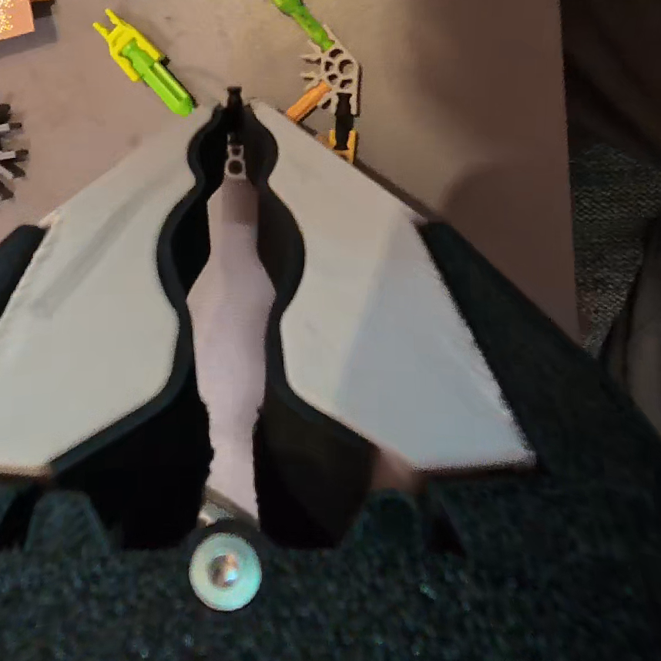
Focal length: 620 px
Of point (491,102) and point (142,644), the shallower in depth is point (142,644).
Seen from the camera, point (159,401) lies at a depth of 7 centimetres.
Measured point to point, point (502,332) and point (5,376) are 6 centimetres apart.
From the lens, point (605,270) is about 90 centimetres away.
The z-distance from the camera to point (519,410) is 8 centimetres.
The distance between the camera and point (502,332) comes out to 8 centimetres.
Point (5,376) appears at a camera distance of 7 centimetres.
